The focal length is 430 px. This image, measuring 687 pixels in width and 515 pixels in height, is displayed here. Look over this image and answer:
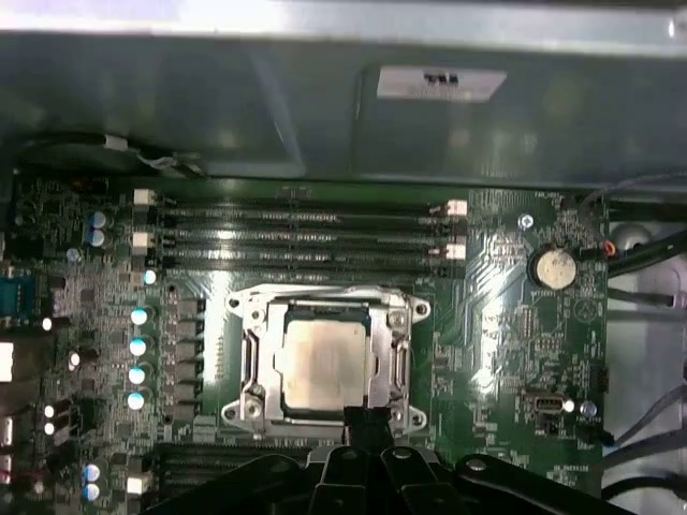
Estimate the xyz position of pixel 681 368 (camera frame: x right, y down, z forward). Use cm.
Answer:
(18.5, 5.8, 23.0)

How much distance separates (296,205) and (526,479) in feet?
0.501

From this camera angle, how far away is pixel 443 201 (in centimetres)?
21.2

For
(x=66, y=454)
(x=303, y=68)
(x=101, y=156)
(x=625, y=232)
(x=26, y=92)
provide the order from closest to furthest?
(x=303, y=68) → (x=26, y=92) → (x=101, y=156) → (x=66, y=454) → (x=625, y=232)

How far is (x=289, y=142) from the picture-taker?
0.532 ft

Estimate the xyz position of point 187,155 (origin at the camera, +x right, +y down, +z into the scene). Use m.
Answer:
(-0.070, -0.049, 0.194)

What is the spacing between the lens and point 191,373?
20.7 centimetres

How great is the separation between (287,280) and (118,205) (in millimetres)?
94

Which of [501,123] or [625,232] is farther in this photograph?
[625,232]

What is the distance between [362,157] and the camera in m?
0.177

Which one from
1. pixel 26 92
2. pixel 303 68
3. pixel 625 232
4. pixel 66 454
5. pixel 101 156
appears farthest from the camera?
pixel 625 232

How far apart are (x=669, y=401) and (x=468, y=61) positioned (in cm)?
16.1

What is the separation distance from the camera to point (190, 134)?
0.163m

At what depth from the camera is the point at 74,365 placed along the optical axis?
20.1 centimetres

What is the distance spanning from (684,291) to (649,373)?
0.049 m

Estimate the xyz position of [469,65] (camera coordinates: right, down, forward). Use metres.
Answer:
(0.029, -0.044, 0.095)

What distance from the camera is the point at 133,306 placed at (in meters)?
0.214

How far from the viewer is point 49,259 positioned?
0.700ft

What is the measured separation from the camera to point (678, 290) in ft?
0.766

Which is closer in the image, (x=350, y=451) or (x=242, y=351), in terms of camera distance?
(x=350, y=451)

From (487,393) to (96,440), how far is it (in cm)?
19.9

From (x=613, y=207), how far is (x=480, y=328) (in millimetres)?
103

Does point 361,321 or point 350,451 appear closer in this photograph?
point 350,451
